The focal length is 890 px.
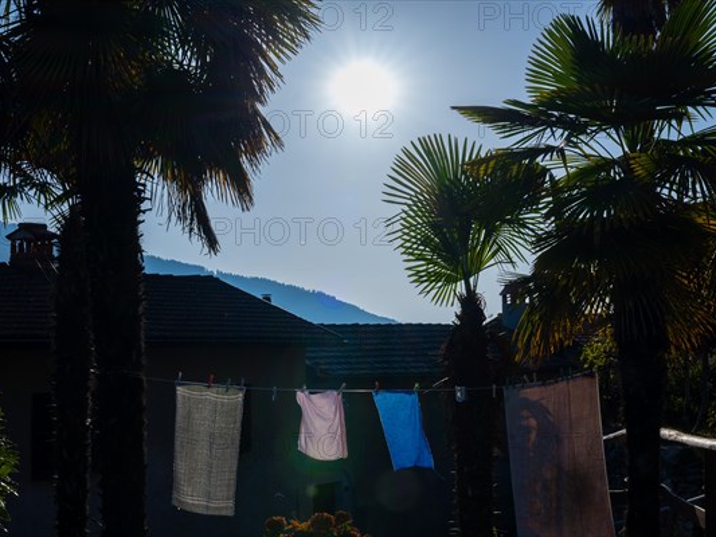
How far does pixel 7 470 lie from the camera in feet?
20.5

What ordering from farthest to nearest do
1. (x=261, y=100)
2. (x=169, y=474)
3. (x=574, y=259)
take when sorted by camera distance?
(x=169, y=474), (x=261, y=100), (x=574, y=259)

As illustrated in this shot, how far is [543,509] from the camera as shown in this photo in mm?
9327

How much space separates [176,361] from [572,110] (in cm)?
987

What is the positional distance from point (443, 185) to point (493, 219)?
0.78 metres

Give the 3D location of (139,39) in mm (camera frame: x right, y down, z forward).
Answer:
(-2203, -2305, 8944)

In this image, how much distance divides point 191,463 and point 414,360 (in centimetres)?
1090

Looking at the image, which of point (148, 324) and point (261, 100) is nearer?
point (261, 100)

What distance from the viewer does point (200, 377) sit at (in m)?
16.1

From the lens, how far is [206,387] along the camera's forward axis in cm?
1033

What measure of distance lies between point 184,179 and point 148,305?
24.9ft

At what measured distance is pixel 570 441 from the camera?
30.2ft

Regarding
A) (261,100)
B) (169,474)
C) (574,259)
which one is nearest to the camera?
(574,259)

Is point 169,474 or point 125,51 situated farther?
point 169,474

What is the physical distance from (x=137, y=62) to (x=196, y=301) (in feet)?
30.8

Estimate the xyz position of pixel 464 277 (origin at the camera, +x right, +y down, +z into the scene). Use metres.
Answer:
(1.09, 0.09, 9.16)

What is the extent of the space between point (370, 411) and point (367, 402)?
231mm

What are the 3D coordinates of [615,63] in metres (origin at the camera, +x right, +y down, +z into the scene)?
(2.24, -1.78, 7.81)

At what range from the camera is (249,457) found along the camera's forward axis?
1661cm

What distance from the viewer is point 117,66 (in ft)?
27.4

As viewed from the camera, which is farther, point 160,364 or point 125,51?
point 160,364

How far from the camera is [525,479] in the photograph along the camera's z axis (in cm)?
945

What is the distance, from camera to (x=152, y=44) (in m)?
9.07
